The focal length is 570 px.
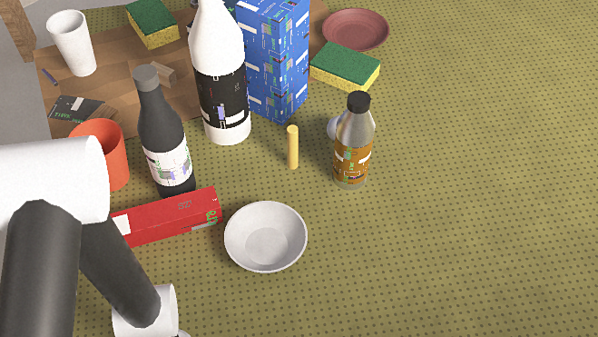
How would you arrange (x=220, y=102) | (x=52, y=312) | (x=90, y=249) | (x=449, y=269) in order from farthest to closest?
(x=220, y=102)
(x=449, y=269)
(x=90, y=249)
(x=52, y=312)

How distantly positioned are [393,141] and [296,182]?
0.173 meters

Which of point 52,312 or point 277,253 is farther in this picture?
point 277,253

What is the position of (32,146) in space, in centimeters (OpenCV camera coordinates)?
(-15.4, -1.3, 32.1)

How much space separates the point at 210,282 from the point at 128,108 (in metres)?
0.365

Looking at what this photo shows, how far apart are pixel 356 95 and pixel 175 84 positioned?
0.383 m

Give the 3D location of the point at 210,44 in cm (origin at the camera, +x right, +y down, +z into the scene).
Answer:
(-11.8, -16.5, 75.8)

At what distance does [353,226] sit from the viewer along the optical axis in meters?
0.821

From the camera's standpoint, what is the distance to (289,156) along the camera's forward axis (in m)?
0.860

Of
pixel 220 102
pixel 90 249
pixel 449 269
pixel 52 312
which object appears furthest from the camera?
pixel 220 102

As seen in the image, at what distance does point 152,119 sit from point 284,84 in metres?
0.233

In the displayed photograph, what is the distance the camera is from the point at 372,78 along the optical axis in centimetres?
98.1

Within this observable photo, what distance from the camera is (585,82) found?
100.0 centimetres

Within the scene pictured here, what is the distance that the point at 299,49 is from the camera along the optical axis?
0.864 meters

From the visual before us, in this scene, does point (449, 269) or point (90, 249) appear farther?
point (449, 269)

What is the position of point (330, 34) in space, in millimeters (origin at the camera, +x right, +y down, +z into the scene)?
(57, -245, 1061)

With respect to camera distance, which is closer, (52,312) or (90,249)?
(52,312)

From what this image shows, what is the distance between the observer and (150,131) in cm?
72.8

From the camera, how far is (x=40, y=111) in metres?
2.171

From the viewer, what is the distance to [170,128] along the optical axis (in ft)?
2.410

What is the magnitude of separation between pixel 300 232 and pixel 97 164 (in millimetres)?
474

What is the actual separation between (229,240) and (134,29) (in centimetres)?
52.0

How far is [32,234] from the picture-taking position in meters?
0.303
